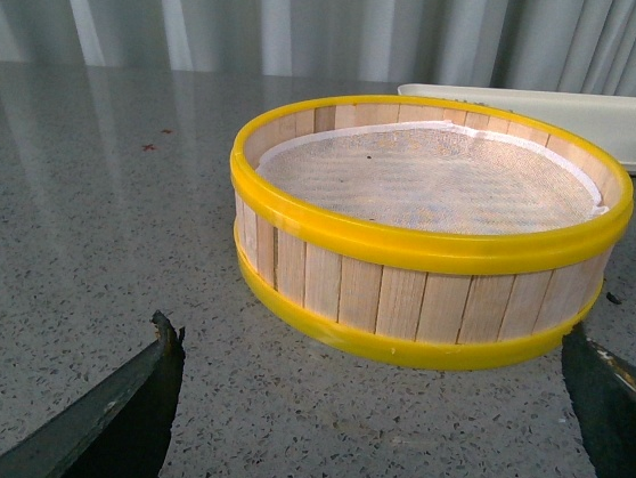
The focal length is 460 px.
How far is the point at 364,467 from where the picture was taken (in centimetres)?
16.0

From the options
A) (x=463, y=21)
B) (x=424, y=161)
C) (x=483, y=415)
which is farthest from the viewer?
(x=463, y=21)

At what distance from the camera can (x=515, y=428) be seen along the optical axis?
17.6 cm

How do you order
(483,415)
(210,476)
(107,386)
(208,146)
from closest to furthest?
1. (107,386)
2. (210,476)
3. (483,415)
4. (208,146)

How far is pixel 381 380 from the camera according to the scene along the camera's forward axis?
0.20m

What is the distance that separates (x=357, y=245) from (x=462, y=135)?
0.21 meters

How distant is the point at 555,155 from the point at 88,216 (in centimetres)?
31.9

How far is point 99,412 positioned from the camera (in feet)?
0.24

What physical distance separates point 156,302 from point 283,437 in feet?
0.34

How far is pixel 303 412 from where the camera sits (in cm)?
18.0

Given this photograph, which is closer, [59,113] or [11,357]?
[11,357]

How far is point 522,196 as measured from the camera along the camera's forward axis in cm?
29.6

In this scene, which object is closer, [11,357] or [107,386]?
[107,386]

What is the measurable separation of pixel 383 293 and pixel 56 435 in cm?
13.7

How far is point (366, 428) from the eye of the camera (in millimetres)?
175

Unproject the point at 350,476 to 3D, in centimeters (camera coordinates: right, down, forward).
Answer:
(1.1, 8.4, 15.7)

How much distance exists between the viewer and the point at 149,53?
74.5 centimetres

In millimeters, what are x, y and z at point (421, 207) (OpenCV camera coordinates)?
(63, -20, 279)

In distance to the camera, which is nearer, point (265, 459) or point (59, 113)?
point (265, 459)

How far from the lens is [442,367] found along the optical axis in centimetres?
20.1

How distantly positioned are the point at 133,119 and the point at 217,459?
0.43m

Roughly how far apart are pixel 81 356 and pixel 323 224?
0.12 meters

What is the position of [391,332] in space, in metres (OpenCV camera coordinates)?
(0.032, 0.041, 0.196)
